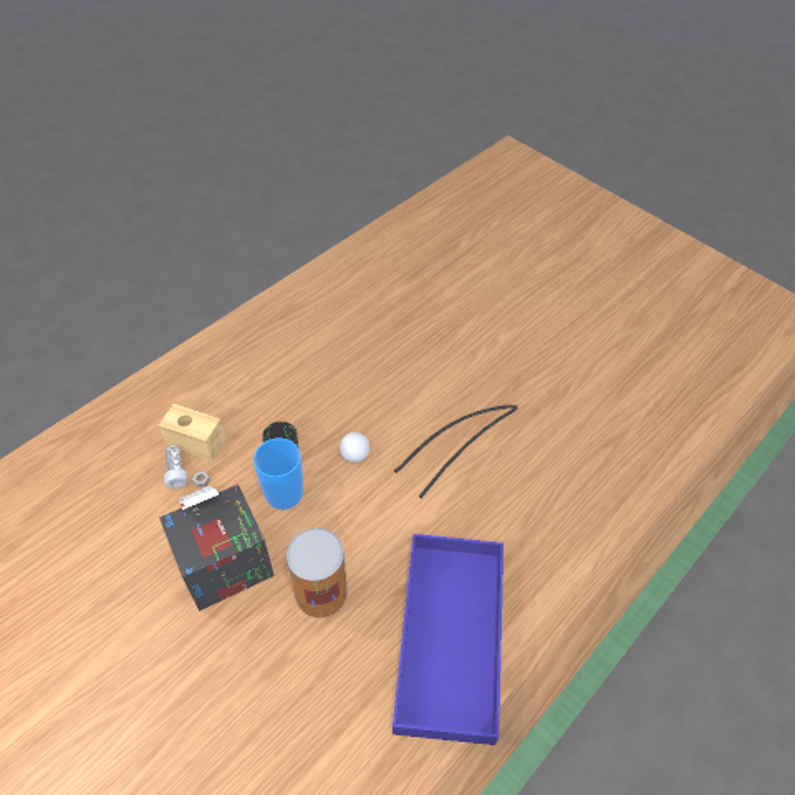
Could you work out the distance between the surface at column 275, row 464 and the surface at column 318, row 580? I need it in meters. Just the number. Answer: 0.234
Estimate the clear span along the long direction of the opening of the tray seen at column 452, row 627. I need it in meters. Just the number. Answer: 0.232
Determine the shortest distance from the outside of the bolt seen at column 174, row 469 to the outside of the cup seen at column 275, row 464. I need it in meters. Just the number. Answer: 0.104
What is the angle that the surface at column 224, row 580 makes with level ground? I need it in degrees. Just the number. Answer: 90
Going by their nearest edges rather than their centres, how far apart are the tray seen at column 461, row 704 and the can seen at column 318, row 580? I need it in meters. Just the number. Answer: 0.076
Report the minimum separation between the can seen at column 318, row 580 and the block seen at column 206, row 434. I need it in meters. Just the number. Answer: 0.228
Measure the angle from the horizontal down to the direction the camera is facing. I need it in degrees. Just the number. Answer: 53
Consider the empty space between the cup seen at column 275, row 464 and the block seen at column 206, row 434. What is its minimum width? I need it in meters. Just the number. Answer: 0.089
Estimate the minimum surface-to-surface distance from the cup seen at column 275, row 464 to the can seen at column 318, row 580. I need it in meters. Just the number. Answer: 0.097
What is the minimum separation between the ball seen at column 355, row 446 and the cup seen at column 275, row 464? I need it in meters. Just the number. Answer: 0.066
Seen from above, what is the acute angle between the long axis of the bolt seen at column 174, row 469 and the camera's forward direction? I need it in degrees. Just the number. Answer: 18
